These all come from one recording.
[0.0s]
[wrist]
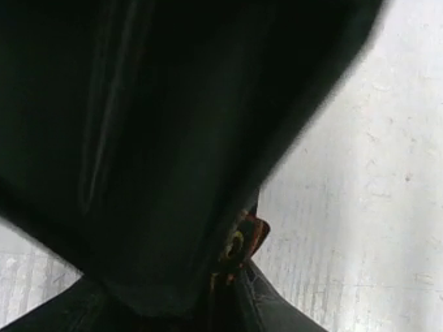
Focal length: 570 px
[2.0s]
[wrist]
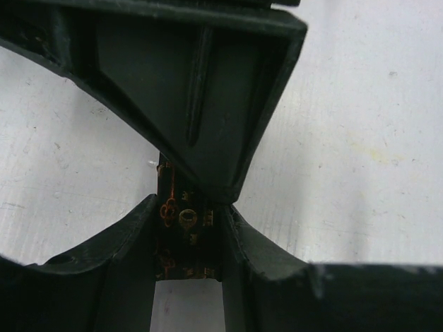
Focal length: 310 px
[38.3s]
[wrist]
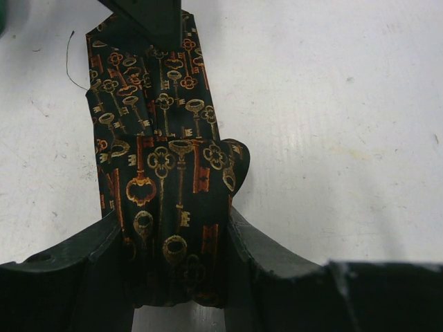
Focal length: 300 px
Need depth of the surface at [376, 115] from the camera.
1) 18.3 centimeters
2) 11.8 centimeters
1
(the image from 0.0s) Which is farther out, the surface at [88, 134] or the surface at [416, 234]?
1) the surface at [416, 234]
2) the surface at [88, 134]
1
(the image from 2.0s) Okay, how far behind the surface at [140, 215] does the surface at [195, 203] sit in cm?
2.0 centimeters.
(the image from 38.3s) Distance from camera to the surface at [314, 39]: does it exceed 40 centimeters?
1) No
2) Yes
1
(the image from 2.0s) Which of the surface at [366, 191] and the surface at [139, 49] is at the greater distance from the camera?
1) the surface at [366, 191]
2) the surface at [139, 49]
1
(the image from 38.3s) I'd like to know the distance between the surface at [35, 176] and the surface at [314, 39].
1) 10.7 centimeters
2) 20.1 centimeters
2
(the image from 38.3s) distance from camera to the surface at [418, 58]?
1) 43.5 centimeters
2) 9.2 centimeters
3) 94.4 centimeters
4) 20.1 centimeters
4
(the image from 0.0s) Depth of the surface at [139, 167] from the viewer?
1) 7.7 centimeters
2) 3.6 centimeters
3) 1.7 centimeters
1
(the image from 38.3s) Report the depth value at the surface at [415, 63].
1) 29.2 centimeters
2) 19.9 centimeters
2
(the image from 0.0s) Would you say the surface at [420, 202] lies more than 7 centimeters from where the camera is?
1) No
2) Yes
2
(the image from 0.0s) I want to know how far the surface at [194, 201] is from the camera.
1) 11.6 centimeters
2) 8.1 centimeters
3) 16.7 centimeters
2
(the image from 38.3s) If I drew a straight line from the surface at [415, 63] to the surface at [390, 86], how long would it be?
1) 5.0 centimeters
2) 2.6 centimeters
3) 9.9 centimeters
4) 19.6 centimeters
2
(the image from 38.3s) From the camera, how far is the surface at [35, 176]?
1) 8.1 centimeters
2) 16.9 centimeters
2
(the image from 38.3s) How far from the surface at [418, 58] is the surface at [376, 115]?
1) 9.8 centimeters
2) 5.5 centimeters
2
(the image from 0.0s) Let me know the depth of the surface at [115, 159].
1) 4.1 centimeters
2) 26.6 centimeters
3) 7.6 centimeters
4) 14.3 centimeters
3
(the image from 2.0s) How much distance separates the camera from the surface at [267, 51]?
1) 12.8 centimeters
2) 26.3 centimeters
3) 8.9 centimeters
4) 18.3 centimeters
3
